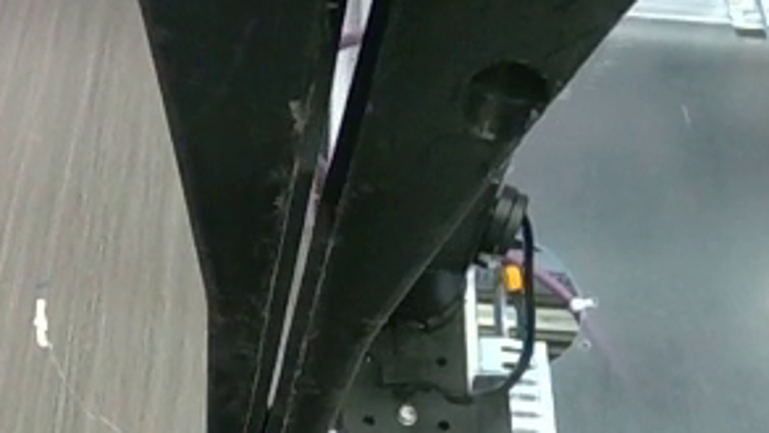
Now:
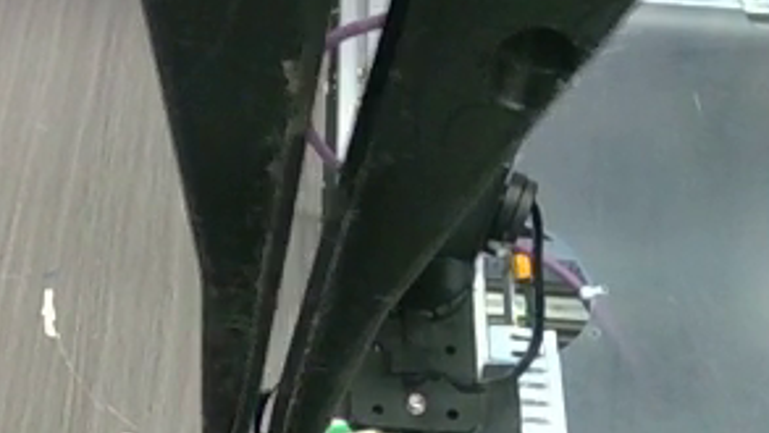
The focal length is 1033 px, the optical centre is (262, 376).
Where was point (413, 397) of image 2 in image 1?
[404, 408]
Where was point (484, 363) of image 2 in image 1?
[474, 375]
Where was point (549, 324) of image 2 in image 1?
[540, 335]
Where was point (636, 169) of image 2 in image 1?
[626, 182]
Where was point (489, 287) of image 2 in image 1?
[480, 298]
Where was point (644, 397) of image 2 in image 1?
[633, 409]
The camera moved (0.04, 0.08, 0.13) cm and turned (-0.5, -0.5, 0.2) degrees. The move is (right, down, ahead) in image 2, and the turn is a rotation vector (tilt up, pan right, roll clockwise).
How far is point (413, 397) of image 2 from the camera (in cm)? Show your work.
Match in image 1: (404, 408)
Lens distortion: small
Without the rotation = (404, 408) rotated by (0.5, 0.5, -0.2) degrees = (413, 399)
Parallax in y = 399 - 397 = 2 px, too small to triangulate
Depth: about 55.1 cm
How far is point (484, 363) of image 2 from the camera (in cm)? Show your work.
Match in image 1: (474, 375)
Lens distortion: small
Without the rotation = (474, 375) rotated by (0.5, 0.5, -0.2) degrees = (483, 365)
Parallax in y = 365 - 363 = 2 px, too small to triangulate
Depth: about 56.9 cm
